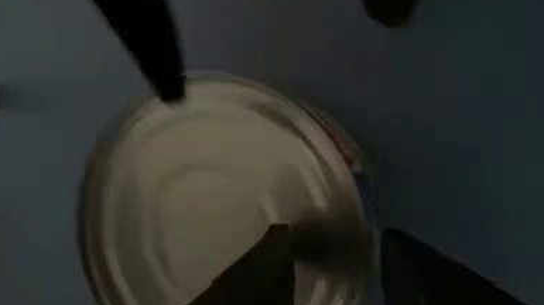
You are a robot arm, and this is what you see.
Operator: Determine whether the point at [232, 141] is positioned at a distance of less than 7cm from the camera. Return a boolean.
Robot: false
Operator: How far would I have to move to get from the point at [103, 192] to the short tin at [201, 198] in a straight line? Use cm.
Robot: Around 3.0cm.
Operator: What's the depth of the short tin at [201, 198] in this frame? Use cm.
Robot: It's roughly 12.3cm from the lens.
